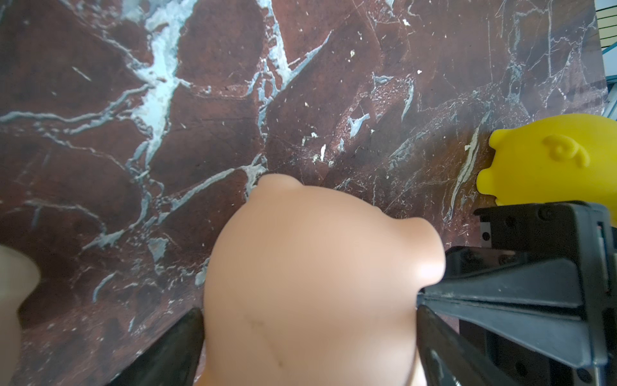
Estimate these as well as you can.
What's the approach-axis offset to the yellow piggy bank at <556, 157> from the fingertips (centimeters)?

Looks like 12 cm.

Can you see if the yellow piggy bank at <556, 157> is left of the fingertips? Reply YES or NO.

NO

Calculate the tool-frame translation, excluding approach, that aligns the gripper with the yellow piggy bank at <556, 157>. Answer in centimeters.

It's 21 cm to the right and 3 cm up in the gripper's frame.

